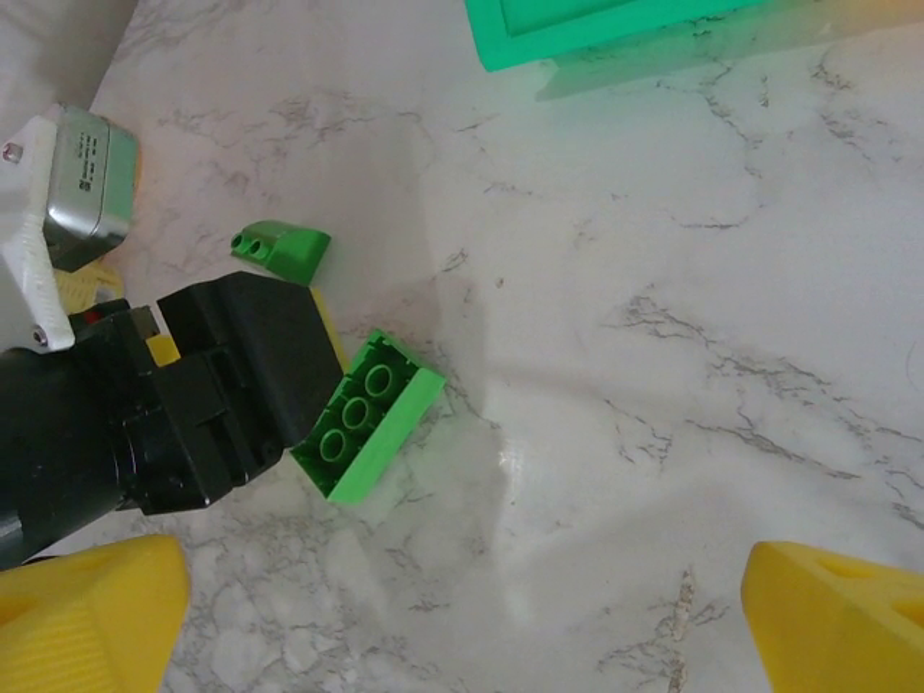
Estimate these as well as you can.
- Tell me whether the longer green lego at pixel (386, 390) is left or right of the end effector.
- Measured against the claw, the longer green lego at pixel (386, 390) lies left.
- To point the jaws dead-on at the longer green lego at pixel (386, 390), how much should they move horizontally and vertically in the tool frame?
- The in-plane displacement from the gripper axis to the longer green lego at pixel (386, 390) amounts to 31 millimeters to the left and 34 millimeters down.
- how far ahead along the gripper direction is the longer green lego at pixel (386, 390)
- Depth-wise, along the approach, the longer green lego at pixel (386, 390) lies in front of the fingers by 123 millimeters.
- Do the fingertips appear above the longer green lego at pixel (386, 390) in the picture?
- No.
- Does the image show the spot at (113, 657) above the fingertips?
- No.
